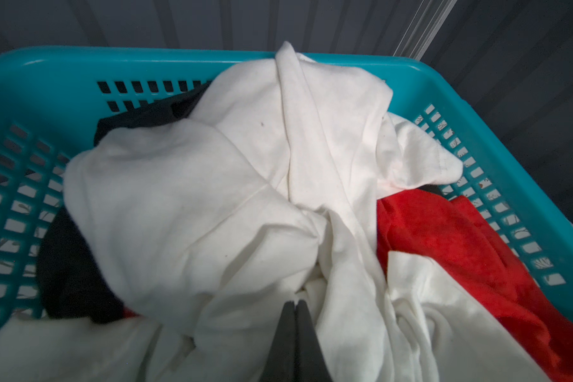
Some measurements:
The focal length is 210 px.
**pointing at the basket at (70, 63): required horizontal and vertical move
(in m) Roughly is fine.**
Left: 0.14 m and up: 0.09 m.

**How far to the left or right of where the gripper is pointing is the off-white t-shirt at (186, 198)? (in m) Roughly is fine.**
Left: 0.05 m.

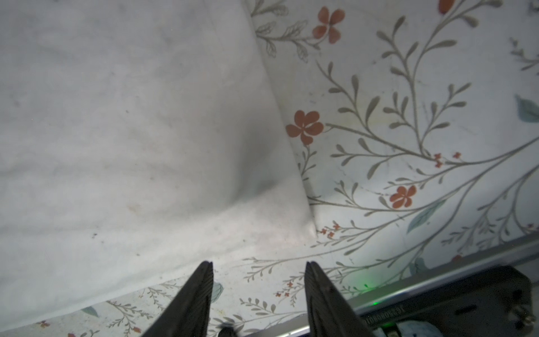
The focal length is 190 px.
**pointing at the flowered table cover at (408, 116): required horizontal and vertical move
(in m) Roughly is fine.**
Right: 0.08 m and up: 0.06 m.

